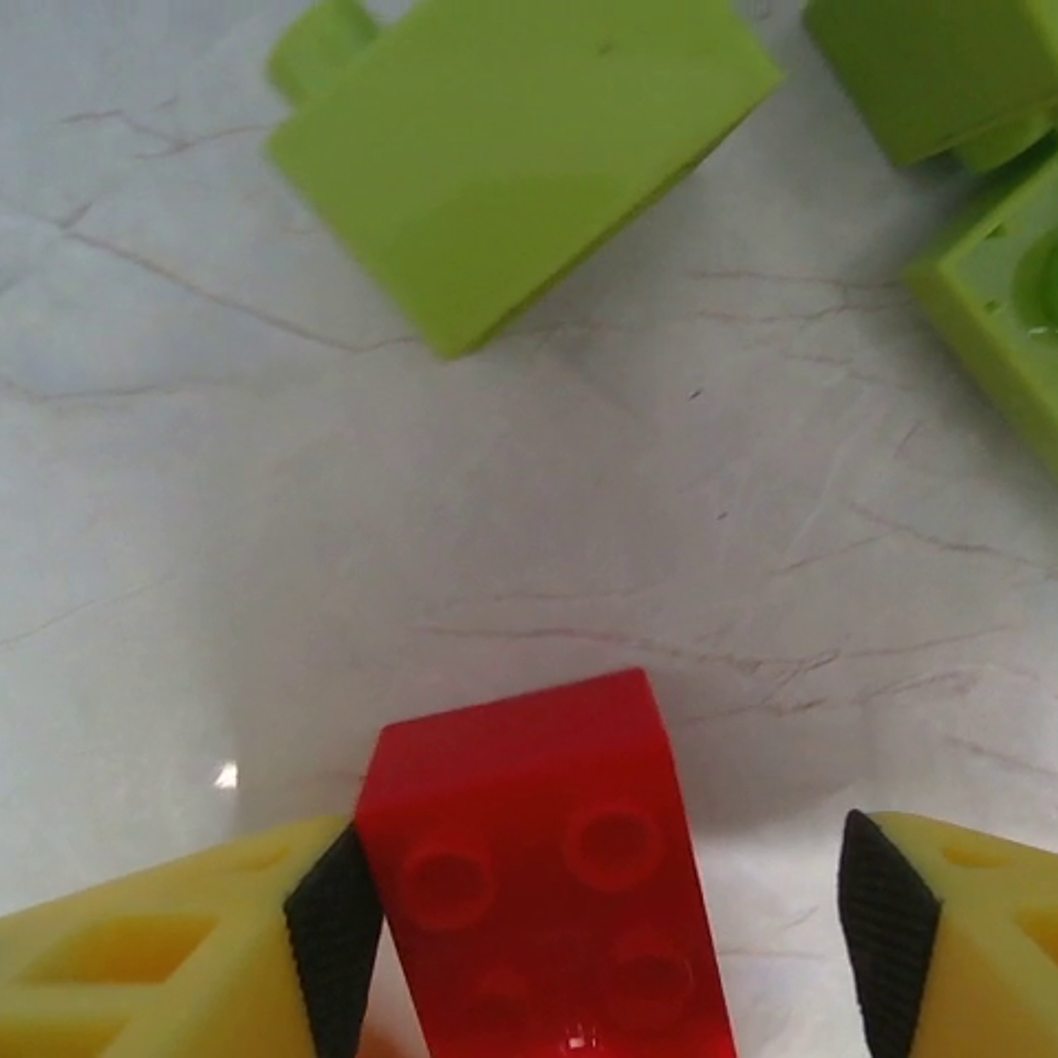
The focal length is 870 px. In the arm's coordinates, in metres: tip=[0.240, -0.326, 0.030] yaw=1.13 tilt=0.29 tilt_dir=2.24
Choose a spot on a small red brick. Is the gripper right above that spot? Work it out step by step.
Small red brick: pixel (549, 871)
Where the gripper would land: (609, 859)
Offset right in the image ≈ -0.008 m
Offset up in the image ≈ 0.004 m
Image right, in the arm's axes = (cos(yaw), sin(yaw)) = (cos(1.13), sin(1.13)) = (0.427, 0.904)
Image up, in the arm's axes = (-sin(yaw), cos(yaw)) = (-0.904, 0.427)
Move = offset right * image right + offset up * image up = -0.008 * (0.427, 0.904) + 0.004 * (-0.904, 0.427) = (-0.007, -0.006) m
Target = tip + move = (0.240, -0.326) + (-0.007, -0.006) = (0.233, -0.332) m
Distance to move = sqrt((-0.007)^2 + (-0.006)^2) = 0.009 m
Lined up (within 0.02 m)? 0.009 < 0.02, so yes
